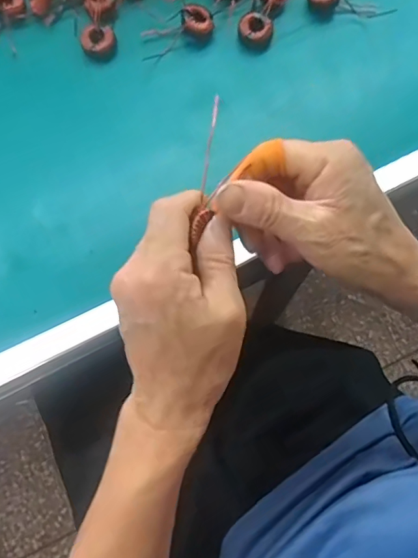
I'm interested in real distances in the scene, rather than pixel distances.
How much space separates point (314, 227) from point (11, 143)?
0.801 ft

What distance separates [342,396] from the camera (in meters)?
0.406

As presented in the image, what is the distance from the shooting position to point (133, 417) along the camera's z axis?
0.269 m

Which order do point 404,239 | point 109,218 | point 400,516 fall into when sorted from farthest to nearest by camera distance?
point 109,218 > point 400,516 > point 404,239

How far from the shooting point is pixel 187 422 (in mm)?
256

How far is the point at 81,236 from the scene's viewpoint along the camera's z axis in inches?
13.44

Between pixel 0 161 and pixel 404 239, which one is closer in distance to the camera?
pixel 404 239

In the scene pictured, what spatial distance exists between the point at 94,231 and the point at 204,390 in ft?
0.498

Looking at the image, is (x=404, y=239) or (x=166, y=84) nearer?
(x=404, y=239)

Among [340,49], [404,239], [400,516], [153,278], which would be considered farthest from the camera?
[340,49]

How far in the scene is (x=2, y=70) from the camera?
1.232 feet

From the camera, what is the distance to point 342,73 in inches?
14.97

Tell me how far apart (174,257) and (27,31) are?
10.62 inches

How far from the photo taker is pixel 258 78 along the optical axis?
1.223 ft

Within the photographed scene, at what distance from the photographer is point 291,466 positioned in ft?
1.282

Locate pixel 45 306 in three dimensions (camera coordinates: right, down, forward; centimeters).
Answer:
(-11.4, 1.9, 33.0)

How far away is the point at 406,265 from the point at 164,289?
13.5 centimetres

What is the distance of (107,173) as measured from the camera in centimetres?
35.5

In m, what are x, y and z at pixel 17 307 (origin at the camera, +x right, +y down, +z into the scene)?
(-0.132, 0.020, 0.328)

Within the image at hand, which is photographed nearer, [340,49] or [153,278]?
[153,278]

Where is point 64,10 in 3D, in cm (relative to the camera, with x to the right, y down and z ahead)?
(-11.7, -21.8, 38.6)

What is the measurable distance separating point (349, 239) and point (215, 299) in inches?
3.10

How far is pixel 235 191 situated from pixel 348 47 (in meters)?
0.217
